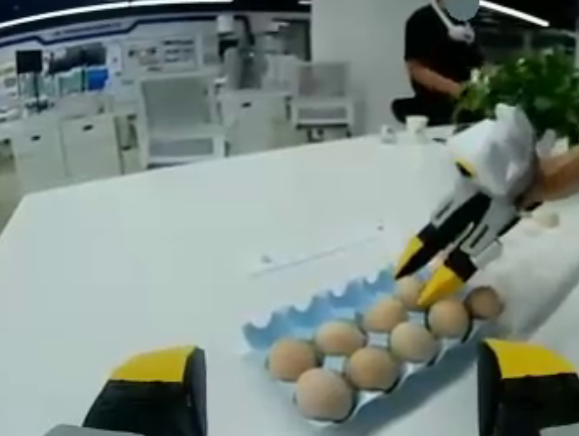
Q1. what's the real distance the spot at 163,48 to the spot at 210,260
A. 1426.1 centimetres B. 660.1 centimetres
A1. B

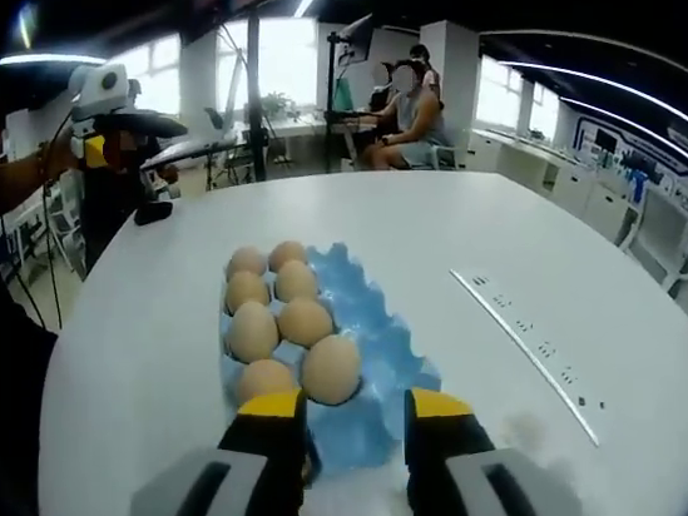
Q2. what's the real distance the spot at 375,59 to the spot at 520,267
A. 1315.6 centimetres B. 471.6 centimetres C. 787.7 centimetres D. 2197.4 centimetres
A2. B

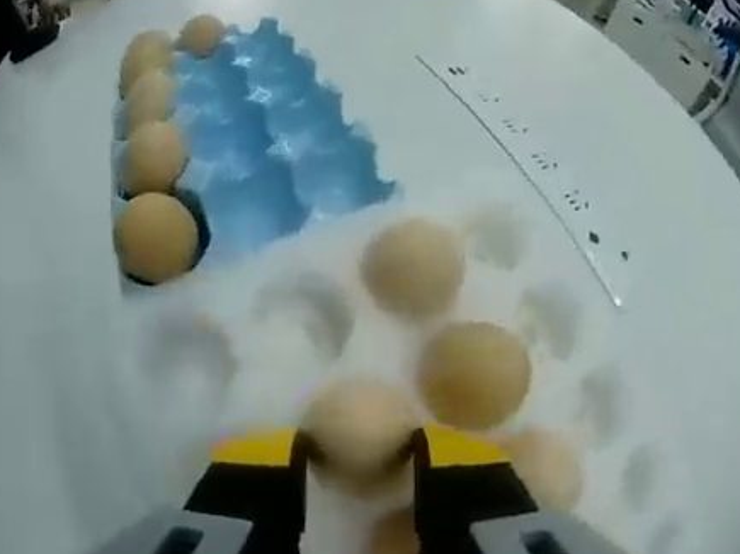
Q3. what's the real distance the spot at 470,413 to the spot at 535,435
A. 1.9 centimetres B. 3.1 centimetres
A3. B

